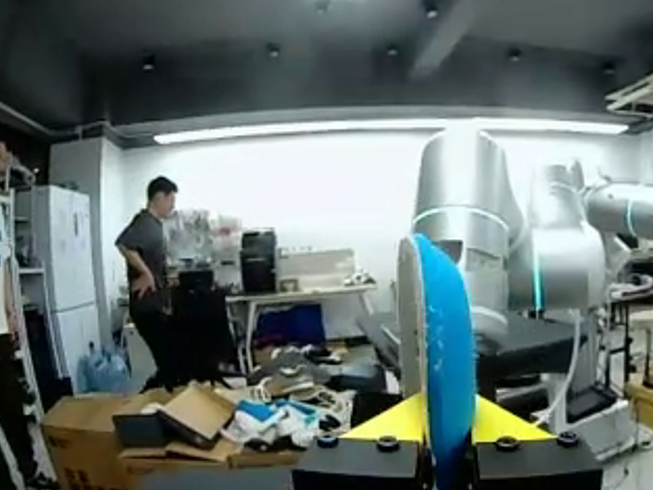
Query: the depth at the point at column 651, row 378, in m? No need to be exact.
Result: 1.8 meters
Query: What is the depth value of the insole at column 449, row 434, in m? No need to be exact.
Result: 0.1 meters
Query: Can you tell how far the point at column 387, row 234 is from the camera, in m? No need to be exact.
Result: 5.0 meters
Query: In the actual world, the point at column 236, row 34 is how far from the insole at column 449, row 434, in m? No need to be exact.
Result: 4.6 meters
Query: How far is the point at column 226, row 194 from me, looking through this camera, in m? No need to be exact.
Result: 5.0 meters
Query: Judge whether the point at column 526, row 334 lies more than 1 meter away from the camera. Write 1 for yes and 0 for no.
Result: 1
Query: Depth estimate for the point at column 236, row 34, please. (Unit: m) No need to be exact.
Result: 4.0 meters
